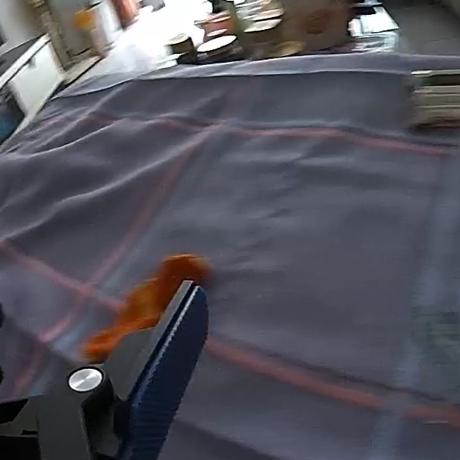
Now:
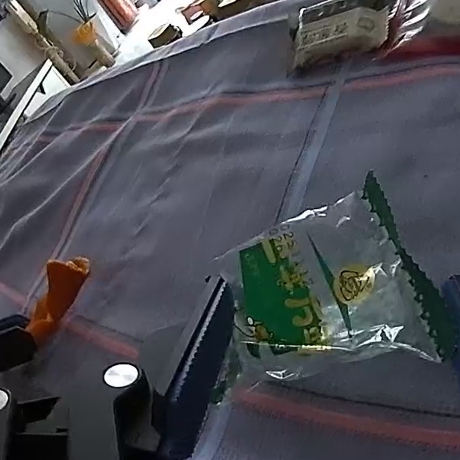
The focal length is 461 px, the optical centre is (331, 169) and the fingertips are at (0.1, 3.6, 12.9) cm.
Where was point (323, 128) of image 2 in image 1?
[455, 186]
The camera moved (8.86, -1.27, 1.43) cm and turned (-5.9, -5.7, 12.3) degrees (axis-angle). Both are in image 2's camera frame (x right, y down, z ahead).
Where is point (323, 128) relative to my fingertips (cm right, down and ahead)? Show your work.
Match in image 1: (455, 186)
Lens distortion: small
With the camera's turn undone = (455, 186) rotated by (5.9, 5.7, -12.3) degrees = (502, 106)
Shift in x = 502 − 323 = 179 px
Pixels from centre = 502 − 331 = 171 px
Depth = (focal length × move right − pixels from centre × move ahead) ÷ shift = (461 × 8.86 − 171 × 1.43) ÷ 179 = (4084.46 − 244.53) ÷ 179 = 3839.93 ÷ 179 = 21.5 cm
Right of the camera = (x − centre x) × depth ÷ focal length = (323 − 331) × 21.5 ÷ 461 = -0.4 cm
Down from the camera = (y − centre y) × depth ÷ focal length = (128 − 169) × 21.5 ÷ 461 = -1.9 cm
From the fingertips = (right, down, depth) − fingertips = (-0.4, -1.9, 21.5) − (0.1, 3.6, 12.9) = (-0.5, -5.5, 8.6) cm
Between the fingers? no
